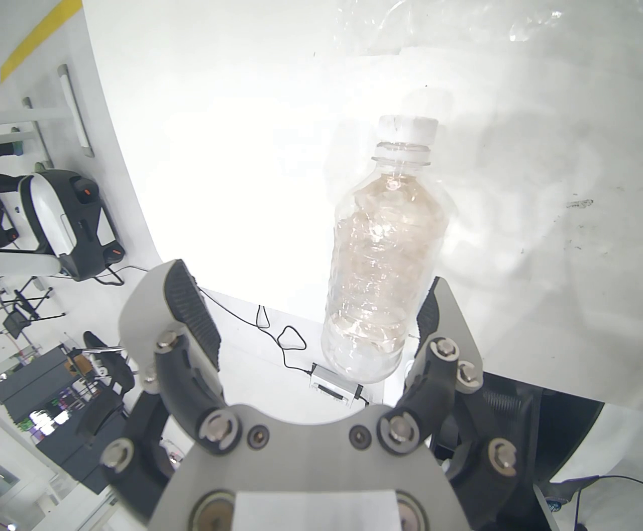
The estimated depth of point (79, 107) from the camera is 1190 millimeters.
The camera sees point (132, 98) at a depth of 234 millimeters.
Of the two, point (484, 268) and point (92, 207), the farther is point (92, 207).
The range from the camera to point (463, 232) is 164 millimeters.
